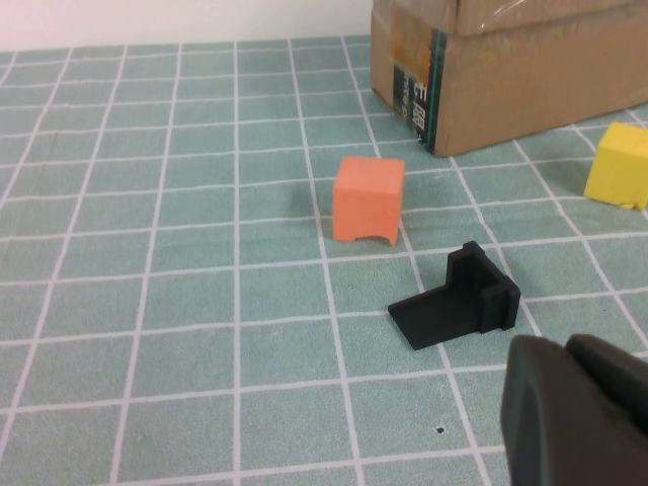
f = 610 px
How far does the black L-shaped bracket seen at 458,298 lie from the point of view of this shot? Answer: 309 millimeters
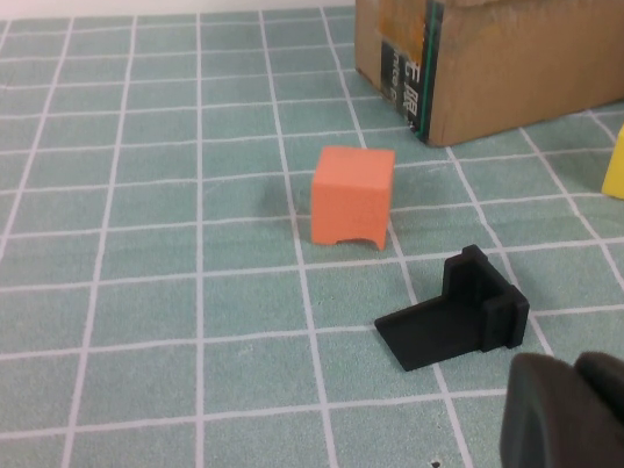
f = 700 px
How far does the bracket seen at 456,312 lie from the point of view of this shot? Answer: 306 millimeters
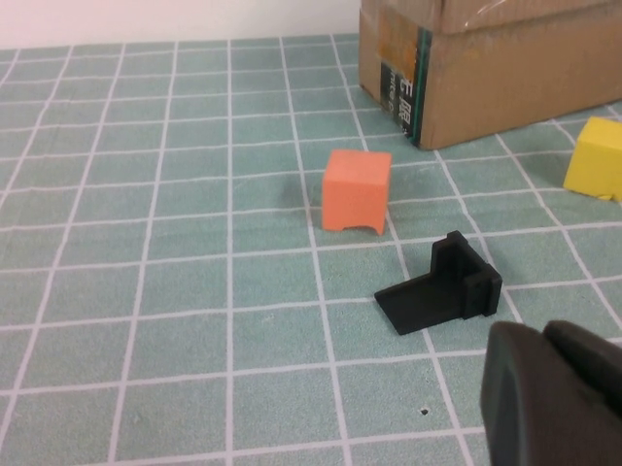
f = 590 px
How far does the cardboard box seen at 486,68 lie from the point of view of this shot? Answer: 383 millimeters
